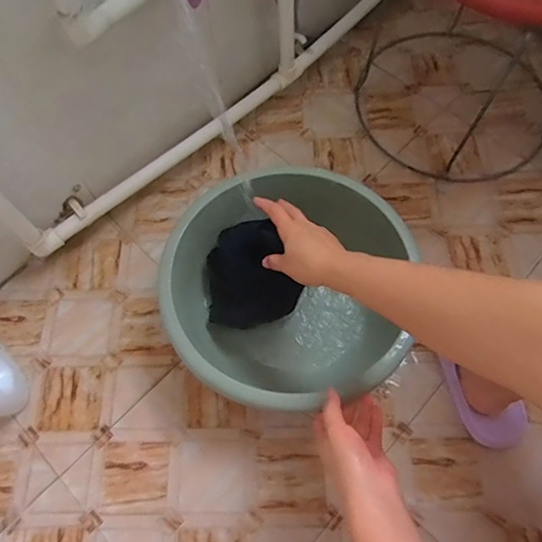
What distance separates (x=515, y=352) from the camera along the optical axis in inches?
12.08

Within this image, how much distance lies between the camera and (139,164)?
73.3cm

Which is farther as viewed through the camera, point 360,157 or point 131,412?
point 360,157

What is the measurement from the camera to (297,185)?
0.64 metres

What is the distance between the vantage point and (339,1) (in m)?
1.02

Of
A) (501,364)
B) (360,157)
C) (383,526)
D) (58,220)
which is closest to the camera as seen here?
(501,364)

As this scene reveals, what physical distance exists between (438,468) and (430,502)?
45mm

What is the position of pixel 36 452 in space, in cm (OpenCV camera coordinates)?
(-32.6, 25.2, 59.9)

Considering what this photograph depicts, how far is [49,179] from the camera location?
642 mm

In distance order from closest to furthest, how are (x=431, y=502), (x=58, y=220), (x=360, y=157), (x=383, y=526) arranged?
1. (x=383, y=526)
2. (x=431, y=502)
3. (x=58, y=220)
4. (x=360, y=157)

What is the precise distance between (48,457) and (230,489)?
0.26m

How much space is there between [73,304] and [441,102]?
75.6 cm

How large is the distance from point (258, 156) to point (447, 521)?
63.0cm

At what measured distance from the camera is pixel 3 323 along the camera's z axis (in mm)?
666

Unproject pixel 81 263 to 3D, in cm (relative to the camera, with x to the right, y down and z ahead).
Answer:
(-31.0, -1.2, 70.8)

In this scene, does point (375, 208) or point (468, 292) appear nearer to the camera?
point (468, 292)

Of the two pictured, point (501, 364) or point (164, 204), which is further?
point (164, 204)

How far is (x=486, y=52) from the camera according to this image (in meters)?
0.89

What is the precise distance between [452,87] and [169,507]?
875 mm

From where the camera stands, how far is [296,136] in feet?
2.64

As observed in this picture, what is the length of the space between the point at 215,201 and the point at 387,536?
443 mm

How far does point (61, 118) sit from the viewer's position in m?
0.58

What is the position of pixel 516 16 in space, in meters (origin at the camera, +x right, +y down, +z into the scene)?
(0.299, -0.310, 0.531)
